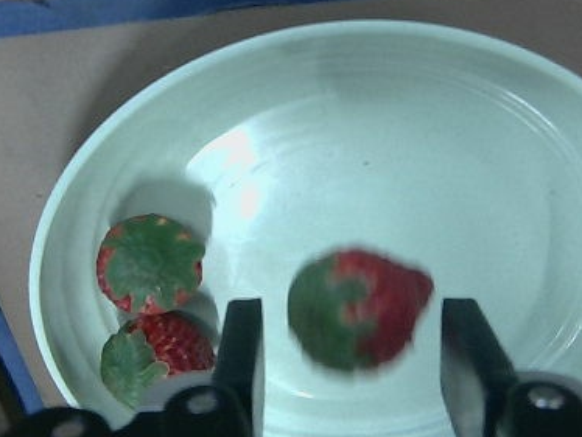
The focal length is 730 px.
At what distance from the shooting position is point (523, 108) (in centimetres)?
19.4

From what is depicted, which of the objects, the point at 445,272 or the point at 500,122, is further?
the point at 445,272

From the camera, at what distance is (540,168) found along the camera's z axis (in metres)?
0.211

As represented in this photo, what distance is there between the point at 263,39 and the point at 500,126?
0.074 meters

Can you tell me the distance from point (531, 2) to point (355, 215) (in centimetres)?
8.0

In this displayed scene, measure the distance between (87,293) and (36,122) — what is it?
0.055 meters

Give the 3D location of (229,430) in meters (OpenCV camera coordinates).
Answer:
(-0.009, 0.030, 0.105)

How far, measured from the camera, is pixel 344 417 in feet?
0.904

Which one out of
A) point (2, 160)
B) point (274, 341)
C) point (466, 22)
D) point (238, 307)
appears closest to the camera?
point (238, 307)

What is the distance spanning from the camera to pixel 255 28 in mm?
195

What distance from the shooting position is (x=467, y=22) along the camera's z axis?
0.637 ft

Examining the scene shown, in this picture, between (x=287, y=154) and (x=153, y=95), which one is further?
(x=287, y=154)

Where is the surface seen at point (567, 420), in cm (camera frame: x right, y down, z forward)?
(3.9, 2.9, 10.6)

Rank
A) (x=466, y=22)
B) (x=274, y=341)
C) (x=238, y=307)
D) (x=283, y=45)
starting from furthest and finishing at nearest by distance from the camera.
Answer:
(x=274, y=341) → (x=466, y=22) → (x=283, y=45) → (x=238, y=307)

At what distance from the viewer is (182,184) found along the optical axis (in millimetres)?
213

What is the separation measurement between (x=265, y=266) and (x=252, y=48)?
8.5cm

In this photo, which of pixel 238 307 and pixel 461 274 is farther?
pixel 461 274

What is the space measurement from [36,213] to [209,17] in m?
0.088

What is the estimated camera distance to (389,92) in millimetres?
195

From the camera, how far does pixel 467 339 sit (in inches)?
5.31

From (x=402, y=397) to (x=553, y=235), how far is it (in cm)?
8.4

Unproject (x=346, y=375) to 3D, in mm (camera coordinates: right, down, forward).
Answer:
(13, 38, 179)

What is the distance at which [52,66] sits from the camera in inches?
7.98
